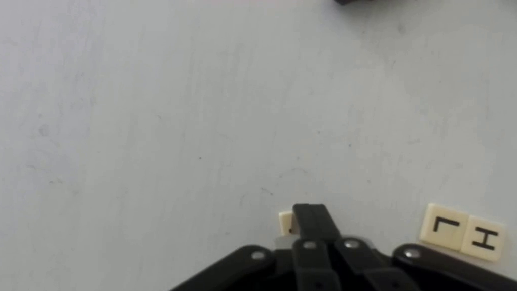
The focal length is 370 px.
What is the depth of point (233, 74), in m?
0.18
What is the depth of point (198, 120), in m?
0.18
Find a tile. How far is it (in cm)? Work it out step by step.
Location: (445, 220)
Opposite edges: (423, 221), (464, 232)
Size in pixels = sqrt((464 - 423)^2 + (232 - 221)^2) = 42 px
Physical size: about 2.0 cm
Depth = focal length * physical size / size in pixels = 370 * 2.0 / 42 = 17.6 cm
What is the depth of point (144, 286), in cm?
17.6
